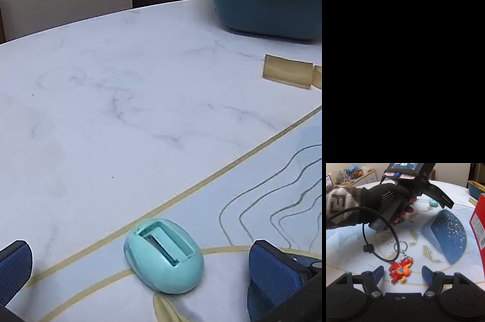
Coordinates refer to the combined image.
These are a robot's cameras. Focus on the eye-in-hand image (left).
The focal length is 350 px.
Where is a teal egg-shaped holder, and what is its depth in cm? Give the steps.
Position in the image: (164, 263)
Endpoints: (136, 228), (195, 287)
Size in pixels = √((195 − 136)² + (287 − 228)²) = 83 px
True size ≈ 3.8 cm
Distance from the camera = focal length × true size / size in pixels = 350 × 3.8 / 83 = 16.0 cm
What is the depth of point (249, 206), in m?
0.194
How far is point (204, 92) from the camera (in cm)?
28.2
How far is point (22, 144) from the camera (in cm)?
23.9
